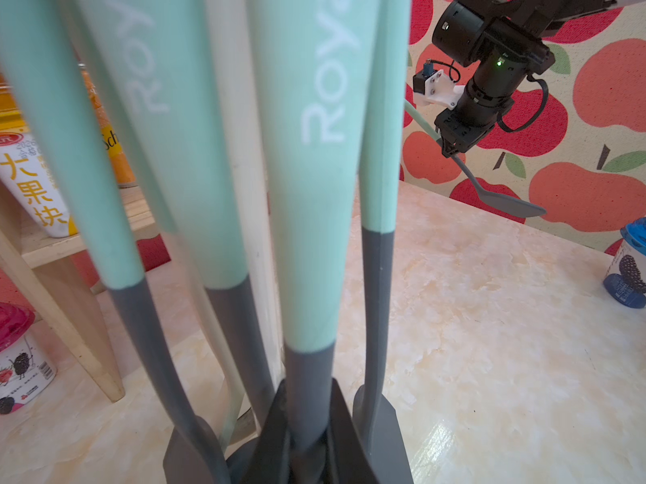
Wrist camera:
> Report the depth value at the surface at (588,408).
Roughly 338 millimeters.
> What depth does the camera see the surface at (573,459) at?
It's about 300 millimeters away.
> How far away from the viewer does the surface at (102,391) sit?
About 334 millimeters from the camera.
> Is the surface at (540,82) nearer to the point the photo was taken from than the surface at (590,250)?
Yes.
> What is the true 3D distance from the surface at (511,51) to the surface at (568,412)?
~391 millimeters
